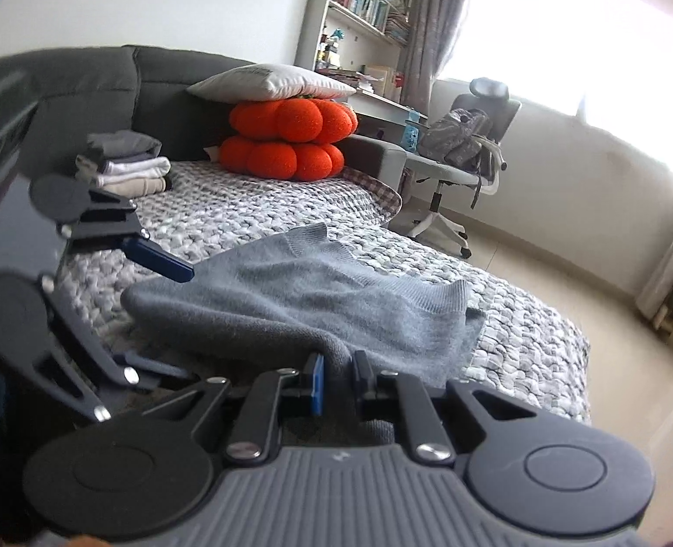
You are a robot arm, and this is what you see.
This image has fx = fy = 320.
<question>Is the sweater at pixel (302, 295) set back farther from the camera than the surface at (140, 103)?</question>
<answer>no</answer>
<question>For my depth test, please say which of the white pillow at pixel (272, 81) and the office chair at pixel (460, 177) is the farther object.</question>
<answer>That would be the office chair.</answer>
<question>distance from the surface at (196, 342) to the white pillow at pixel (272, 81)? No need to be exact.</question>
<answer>Around 75 cm, point to point.</answer>
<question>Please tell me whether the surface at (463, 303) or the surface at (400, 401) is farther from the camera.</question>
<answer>It would be the surface at (463, 303).</answer>
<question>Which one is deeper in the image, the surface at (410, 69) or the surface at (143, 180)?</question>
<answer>The surface at (410, 69).</answer>
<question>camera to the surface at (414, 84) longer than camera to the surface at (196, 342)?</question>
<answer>yes</answer>
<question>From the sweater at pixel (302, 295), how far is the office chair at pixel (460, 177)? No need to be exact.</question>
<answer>Roughly 148 cm.</answer>
